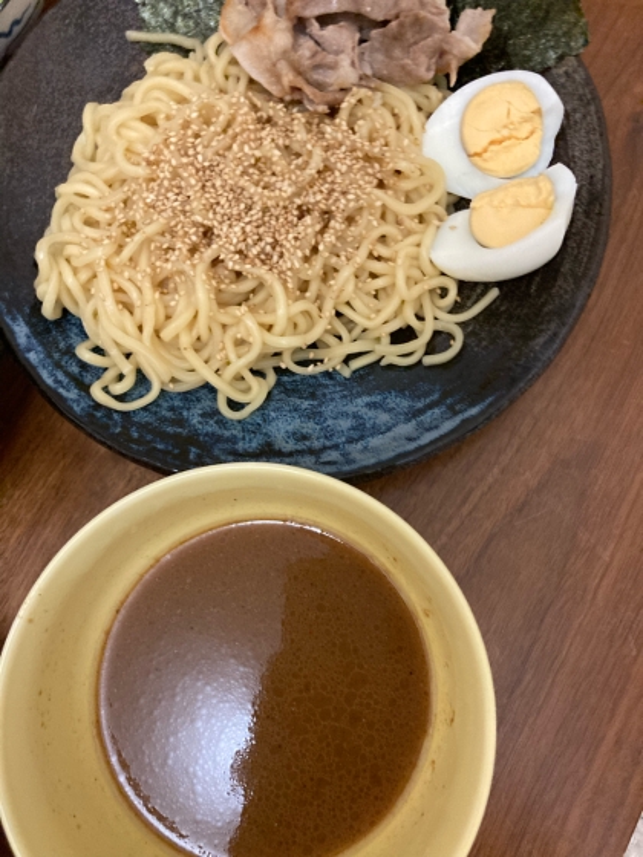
How far is it from the egg yolk at <502, 129> over to the boiled egg half at <507, 228>? Report lengths in inches. Use a full sentence.
The direct distance between the egg yolk at <502, 129> and the boiled egg half at <507, 228> works out to 1.6 inches.

Looking at the egg yolk at <502, 129>, how wide is it? Report lengths in inches. Use a full sentence.
For the egg yolk at <502, 129>, the width is 1.4 inches.

Give an estimate of the overall length of the boiled egg half at <507, 228>. Report lengths in inches. Use a full sentence.
The real-world length of the boiled egg half at <507, 228> comes to approximately 2.3 inches.

